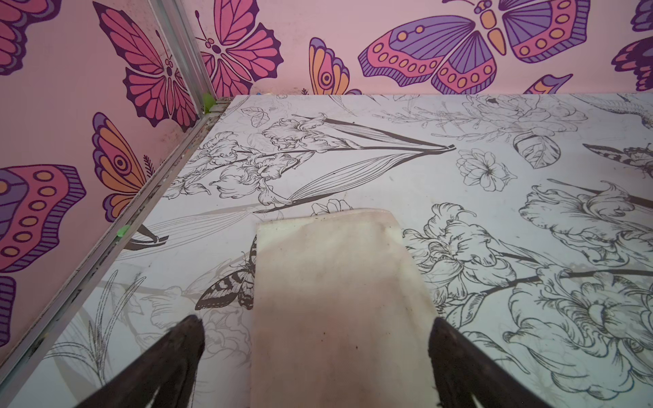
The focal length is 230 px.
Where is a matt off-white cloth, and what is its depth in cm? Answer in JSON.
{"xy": [345, 313], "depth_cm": 15.8}
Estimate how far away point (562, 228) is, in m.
0.199
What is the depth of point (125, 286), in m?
0.193
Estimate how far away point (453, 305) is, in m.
0.166
